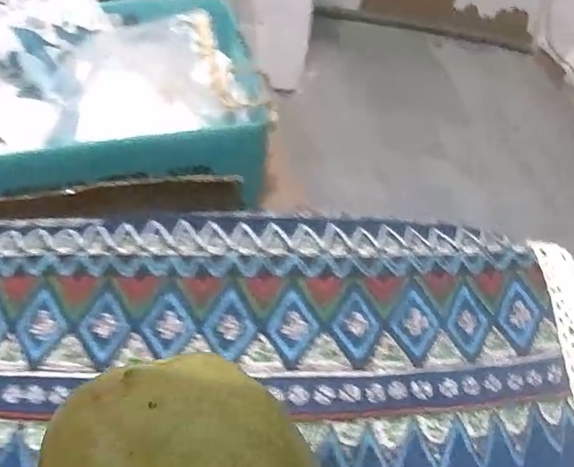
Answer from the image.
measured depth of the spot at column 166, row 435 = 0.086 m
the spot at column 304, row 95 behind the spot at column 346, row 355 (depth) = 0.891 m
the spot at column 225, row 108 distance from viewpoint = 0.452 m
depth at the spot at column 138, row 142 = 0.439 m
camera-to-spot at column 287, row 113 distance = 1.139 m
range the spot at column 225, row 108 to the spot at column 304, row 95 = 0.775 m
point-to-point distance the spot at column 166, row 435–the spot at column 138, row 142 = 0.382 m
